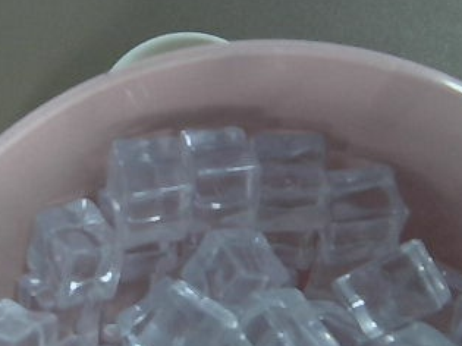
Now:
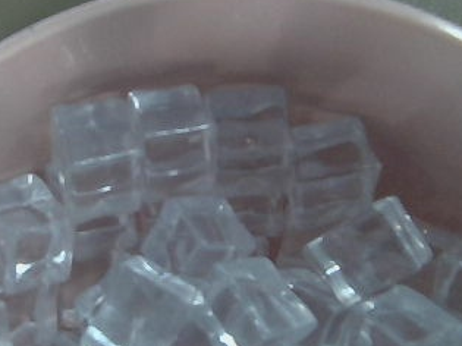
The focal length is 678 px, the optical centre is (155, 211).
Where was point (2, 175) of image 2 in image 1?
[60, 198]
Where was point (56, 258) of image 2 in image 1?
[103, 278]
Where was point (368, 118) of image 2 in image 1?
[398, 166]
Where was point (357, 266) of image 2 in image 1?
[381, 302]
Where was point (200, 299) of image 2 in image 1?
[235, 324]
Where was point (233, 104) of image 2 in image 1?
[275, 147]
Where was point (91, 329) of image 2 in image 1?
[135, 345]
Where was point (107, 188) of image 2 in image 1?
[157, 217]
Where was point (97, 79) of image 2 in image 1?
[154, 119]
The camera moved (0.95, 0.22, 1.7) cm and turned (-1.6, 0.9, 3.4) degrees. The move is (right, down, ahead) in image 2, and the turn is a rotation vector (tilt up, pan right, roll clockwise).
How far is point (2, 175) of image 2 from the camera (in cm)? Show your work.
Same point in image 1: (60, 198)
Lens distortion: small
Corrected for the turn = (60, 198) rotated by (1.6, -0.9, -3.4) degrees = (48, 185)
Shift in x = 48 − 2 = 46 px
Pixels from centre = 48 − 155 = -107 px
Depth = (focal length × move right − pixels from centre × move ahead) ÷ shift = (678 × 0.95 − (-107) × 1.7) ÷ 46 = (644.1 − (-181.9)) ÷ 46 = 826 ÷ 46 = 18.0 cm
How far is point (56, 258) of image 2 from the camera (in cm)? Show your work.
Same point in image 1: (103, 278)
Lens distortion: small
Corrected for the turn = (103, 278) rotated by (1.6, -0.9, -3.4) degrees = (96, 262)
Shift in x = 96 − 56 = 40 px
Pixels from centre = 96 − 155 = -59 px
Depth = (focal length × move right − pixels from centre × move ahead) ÷ shift = (678 × 0.95 − (-59) × 1.7) ÷ 40 = (644.1 − (-100.3)) ÷ 40 = 744.4 ÷ 40 = 18.6 cm
